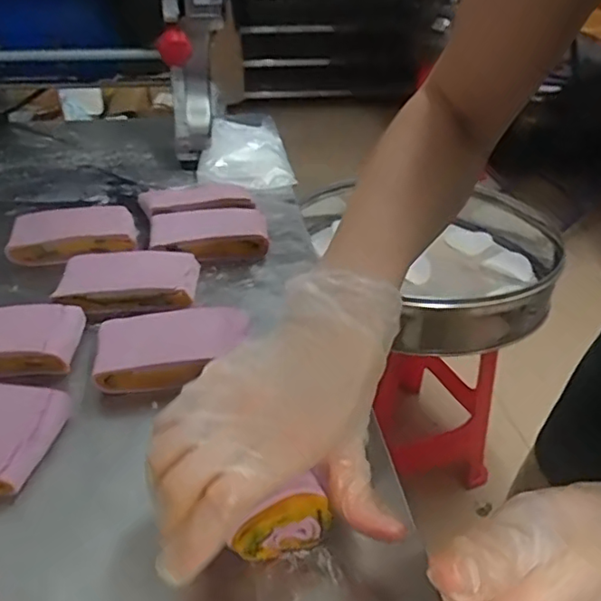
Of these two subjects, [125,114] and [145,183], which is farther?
[125,114]

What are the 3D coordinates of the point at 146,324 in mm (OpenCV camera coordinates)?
(-115, 18, 433)

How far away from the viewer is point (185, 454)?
10.67 inches

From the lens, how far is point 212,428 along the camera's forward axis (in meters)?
0.276

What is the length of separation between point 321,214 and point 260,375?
1.013 m

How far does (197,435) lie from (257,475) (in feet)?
0.121

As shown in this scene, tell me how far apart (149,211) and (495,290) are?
74.0 cm

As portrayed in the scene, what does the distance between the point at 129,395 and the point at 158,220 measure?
0.731 feet

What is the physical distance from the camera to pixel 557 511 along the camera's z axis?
226 millimetres

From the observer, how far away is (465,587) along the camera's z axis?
7.16 inches

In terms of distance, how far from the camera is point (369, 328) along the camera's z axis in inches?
12.23

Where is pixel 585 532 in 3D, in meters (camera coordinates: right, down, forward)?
(0.108, 0.089, 0.223)

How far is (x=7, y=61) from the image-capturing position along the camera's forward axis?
2.320 feet

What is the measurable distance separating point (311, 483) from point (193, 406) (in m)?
0.070

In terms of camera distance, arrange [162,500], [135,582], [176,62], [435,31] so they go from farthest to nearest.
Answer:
[435,31] > [176,62] > [135,582] > [162,500]

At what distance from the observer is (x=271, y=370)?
11.55 inches

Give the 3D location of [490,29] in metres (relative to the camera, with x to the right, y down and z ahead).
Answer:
(0.113, -0.161, 0.376)

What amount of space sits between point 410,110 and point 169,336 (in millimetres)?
235

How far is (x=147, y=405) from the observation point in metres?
0.402

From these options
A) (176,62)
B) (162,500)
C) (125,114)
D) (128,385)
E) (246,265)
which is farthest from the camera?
(125,114)

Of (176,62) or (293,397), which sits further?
(176,62)

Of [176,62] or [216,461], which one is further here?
[176,62]

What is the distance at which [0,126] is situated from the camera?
2.831 feet
